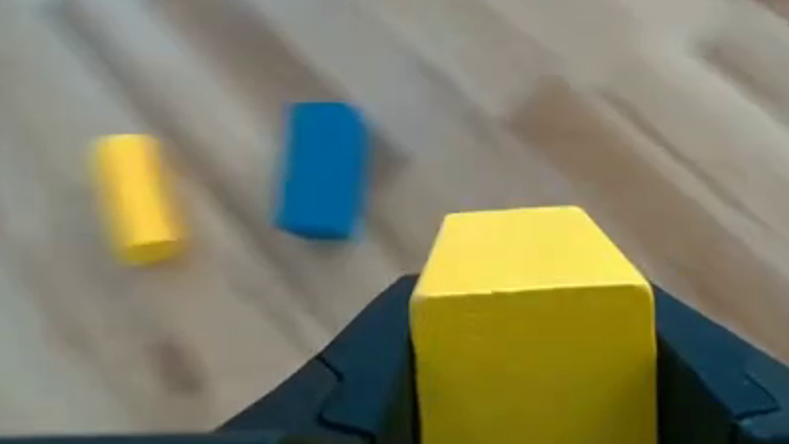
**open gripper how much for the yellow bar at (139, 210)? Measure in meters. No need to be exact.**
My estimate is 0.03 meters.

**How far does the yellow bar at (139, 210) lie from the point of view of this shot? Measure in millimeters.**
The camera is 306 millimeters from the yellow bar at (139, 210).

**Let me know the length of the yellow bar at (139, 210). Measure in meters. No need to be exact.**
I'd say 0.07 meters.

